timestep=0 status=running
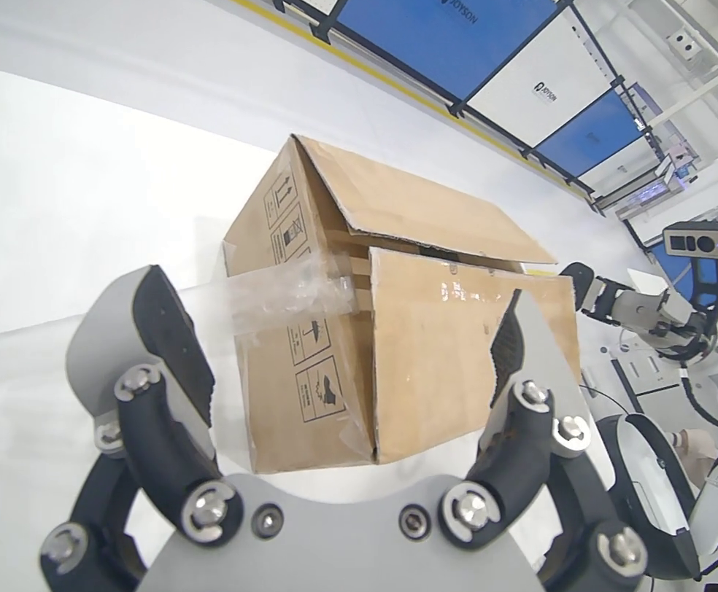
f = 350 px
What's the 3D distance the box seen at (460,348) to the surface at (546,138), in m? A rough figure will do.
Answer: About 4.3 meters.
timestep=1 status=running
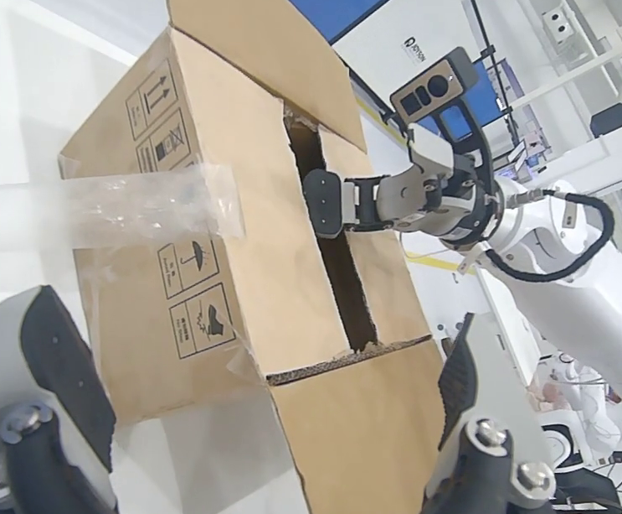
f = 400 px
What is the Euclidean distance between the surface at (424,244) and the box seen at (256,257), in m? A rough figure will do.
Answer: About 3.8 meters.
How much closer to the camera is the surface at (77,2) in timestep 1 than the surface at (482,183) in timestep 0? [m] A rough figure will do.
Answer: 1.4 meters.
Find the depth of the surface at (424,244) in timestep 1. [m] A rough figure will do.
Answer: About 3.9 meters.
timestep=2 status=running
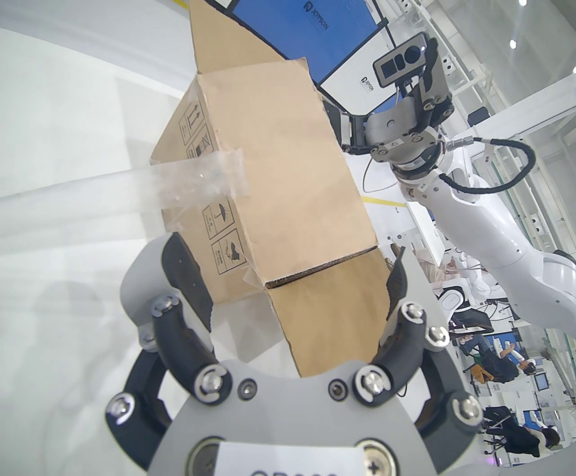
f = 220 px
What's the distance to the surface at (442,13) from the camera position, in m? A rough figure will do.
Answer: About 4.4 meters.
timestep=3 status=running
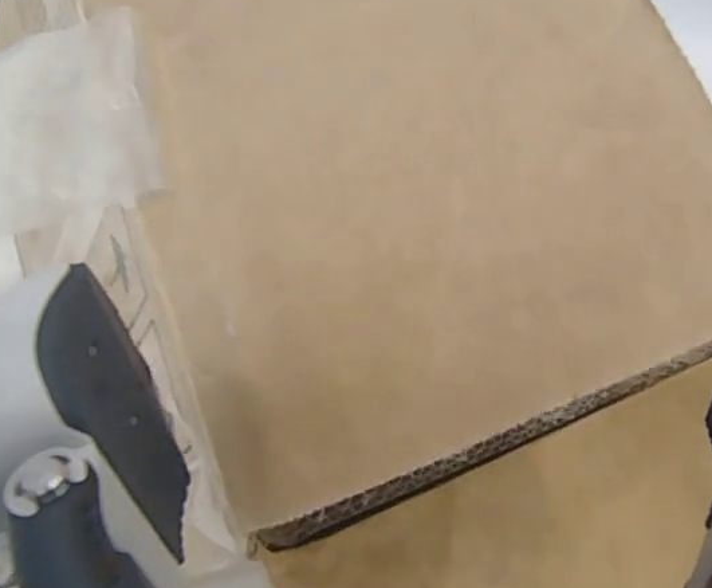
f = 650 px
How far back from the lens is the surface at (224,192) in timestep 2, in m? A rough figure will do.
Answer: About 0.2 meters.
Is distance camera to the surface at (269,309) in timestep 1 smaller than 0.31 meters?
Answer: Yep.
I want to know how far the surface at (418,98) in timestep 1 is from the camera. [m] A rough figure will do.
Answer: About 0.4 meters.
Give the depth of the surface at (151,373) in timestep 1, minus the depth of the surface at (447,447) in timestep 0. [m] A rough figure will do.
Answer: -0.2 meters.
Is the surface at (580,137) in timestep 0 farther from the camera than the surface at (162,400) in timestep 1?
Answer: Yep.
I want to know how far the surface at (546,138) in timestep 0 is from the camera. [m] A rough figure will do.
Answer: About 3.6 meters.
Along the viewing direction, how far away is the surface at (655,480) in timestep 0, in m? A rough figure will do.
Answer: About 1.6 meters.
